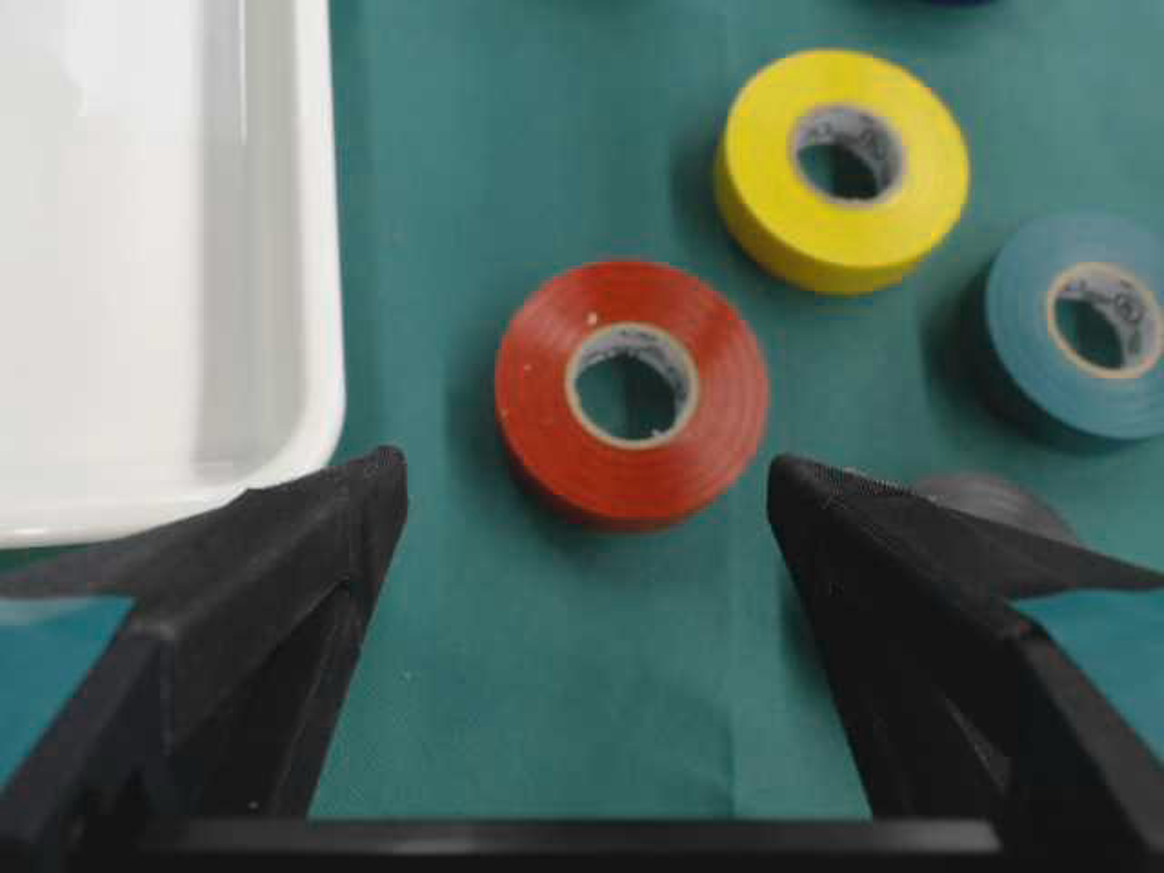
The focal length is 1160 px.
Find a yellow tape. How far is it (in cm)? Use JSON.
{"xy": [855, 100], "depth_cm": 34.8}
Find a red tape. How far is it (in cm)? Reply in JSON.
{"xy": [652, 313], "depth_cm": 31.7}
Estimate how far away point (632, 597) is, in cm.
31.0
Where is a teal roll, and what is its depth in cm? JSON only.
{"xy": [1093, 262], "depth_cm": 34.0}
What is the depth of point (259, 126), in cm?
33.0
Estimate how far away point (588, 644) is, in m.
0.30
